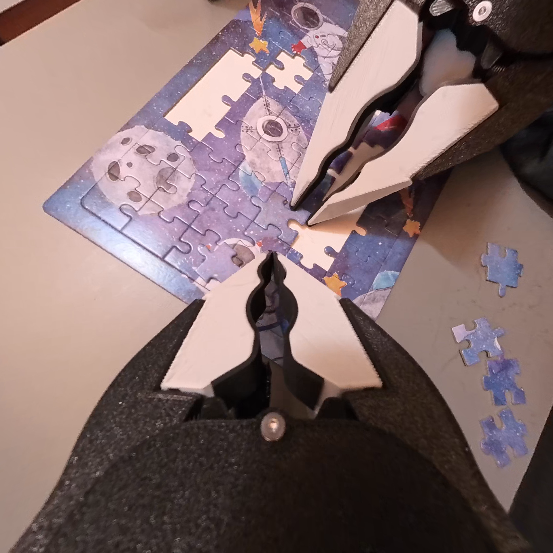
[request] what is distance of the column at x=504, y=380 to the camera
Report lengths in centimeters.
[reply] The z-distance from the camera to the column at x=504, y=380 is 16.2 centimeters.
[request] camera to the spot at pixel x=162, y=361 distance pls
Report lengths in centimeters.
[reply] The spot at pixel x=162, y=361 has a depth from the camera of 7.0 centimeters.
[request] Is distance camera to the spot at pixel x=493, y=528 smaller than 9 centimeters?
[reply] Yes.
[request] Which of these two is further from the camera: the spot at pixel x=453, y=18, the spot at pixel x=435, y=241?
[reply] Seen from the camera, of the spot at pixel x=453, y=18 and the spot at pixel x=435, y=241 the further one is the spot at pixel x=435, y=241.
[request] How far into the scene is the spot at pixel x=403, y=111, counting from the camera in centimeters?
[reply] Relative to the camera, the spot at pixel x=403, y=111 sits at a depth of 18.3 centimeters.
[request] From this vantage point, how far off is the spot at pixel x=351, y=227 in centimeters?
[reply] Seen from the camera, the spot at pixel x=351, y=227 lies at a depth of 16.5 centimeters.
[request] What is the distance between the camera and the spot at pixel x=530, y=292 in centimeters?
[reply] In this image, the depth of the spot at pixel x=530, y=292 is roughly 17.9 centimeters.
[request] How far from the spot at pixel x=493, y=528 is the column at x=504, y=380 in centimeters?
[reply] A string stretched from the column at x=504, y=380 to the spot at pixel x=493, y=528 would measure 17.3 centimeters.
